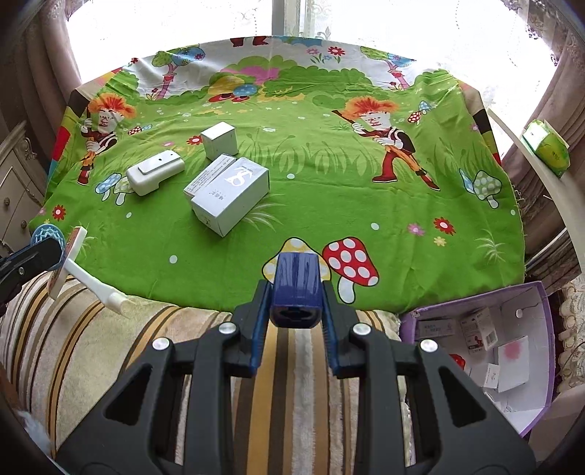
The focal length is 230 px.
Question: Is the 4 centimeters finger gap wide enough to fit the dark blue block at column 297, row 289? (yes/no)
Answer: Yes

Question: Assuming the striped cushion at column 303, row 401 stays put, should the dark blue block at column 297, row 289 be carried down or up in the picture to reach it?
Answer: Down

